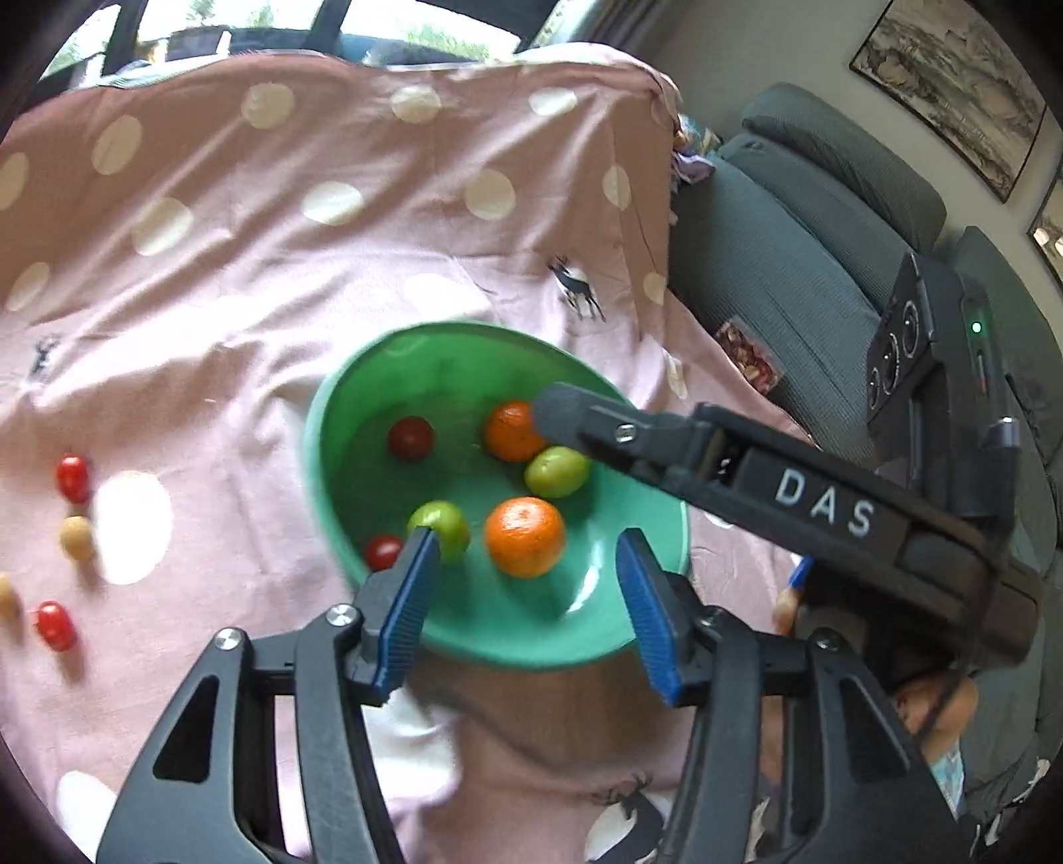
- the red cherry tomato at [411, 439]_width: 29 mm
